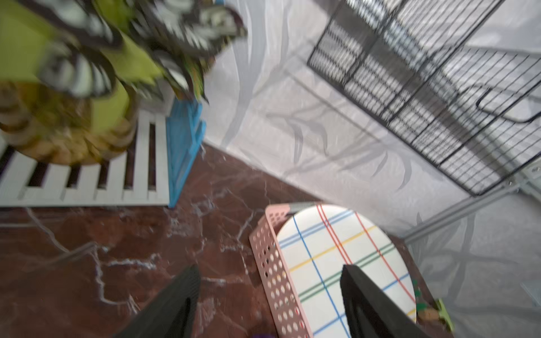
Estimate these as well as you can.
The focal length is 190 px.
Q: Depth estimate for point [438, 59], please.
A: ~0.396 metres
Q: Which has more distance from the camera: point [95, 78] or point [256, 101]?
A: Point [256, 101]
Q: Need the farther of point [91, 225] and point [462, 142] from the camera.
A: Point [462, 142]
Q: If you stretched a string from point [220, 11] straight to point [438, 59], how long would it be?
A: ~0.457 metres
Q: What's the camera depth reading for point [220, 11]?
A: ~0.197 metres
